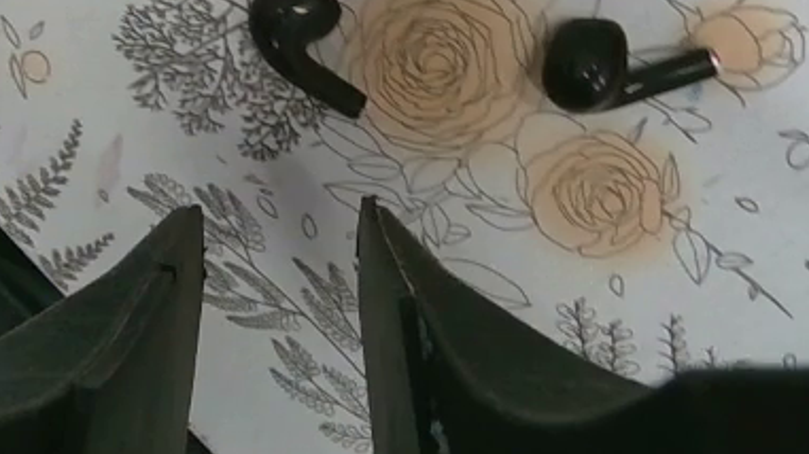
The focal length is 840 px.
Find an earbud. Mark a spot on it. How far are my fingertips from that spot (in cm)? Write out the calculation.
Where the fingertips would meet: at (279, 224), depth ≈ 14.9 cm
Earbud: at (587, 71), depth ≈ 15.1 cm
Ahead = object depth - fingertip depth = 15.1 - 14.9 = 0.2 cm
Right of the fingertips ≈ 5.6 cm
Down from the fingertips ≈ -2.8 cm
Distance = √(ahead² + right² + down²) = √(0.2² + 5.6² + (-2.8)²) = 6.3 cm
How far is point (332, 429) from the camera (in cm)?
19.9
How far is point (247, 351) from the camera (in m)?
0.198
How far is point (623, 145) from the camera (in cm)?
16.4
